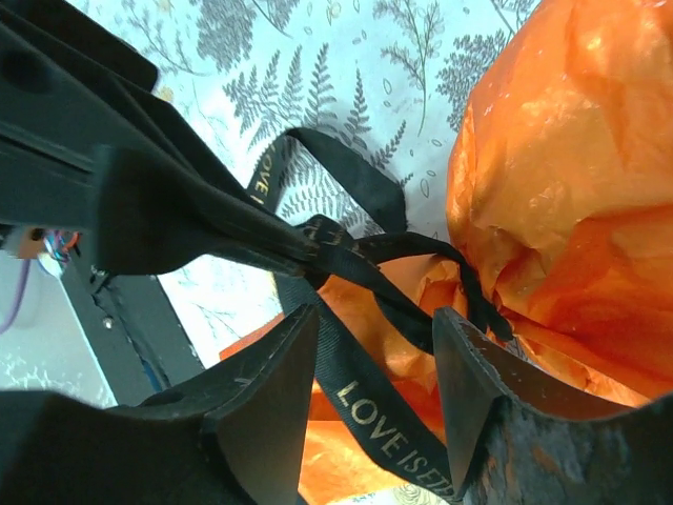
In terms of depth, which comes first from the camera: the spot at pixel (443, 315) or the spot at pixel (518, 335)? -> the spot at pixel (443, 315)
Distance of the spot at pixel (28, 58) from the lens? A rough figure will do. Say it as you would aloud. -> ten centimetres
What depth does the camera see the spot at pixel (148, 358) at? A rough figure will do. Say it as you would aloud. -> thirty-nine centimetres
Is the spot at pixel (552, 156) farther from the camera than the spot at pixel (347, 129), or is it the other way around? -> the spot at pixel (347, 129)
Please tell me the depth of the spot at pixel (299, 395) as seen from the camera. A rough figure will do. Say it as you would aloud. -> eleven centimetres
